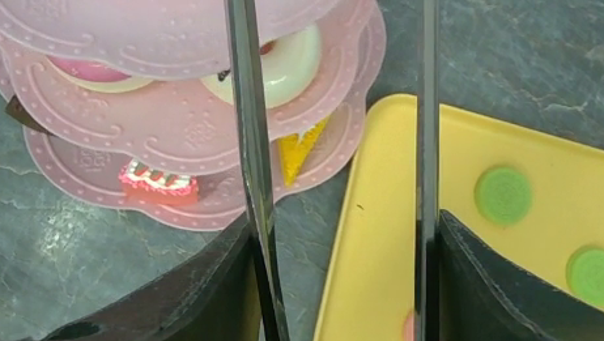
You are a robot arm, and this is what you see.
is the spot at (x=49, y=38) more distant from the lens than the spot at (x=537, y=8)
Answer yes or no.

No.

is the spot at (x=575, y=336) more distant from the lens than the spot at (x=373, y=85)
Answer yes or no.

No.

Is distance camera to the spot at (x=3, y=259) smaller than 31 in? Answer yes or no.

Yes.

Estimate depth: the spot at (x=59, y=141).

About 14.9 in.

Work out how far the spot at (x=373, y=85) is from the spot at (x=3, y=259).

About 10.9 in.

Determine the distance from the spot at (x=458, y=133) to the spot at (x=575, y=336).

About 14.8 in.

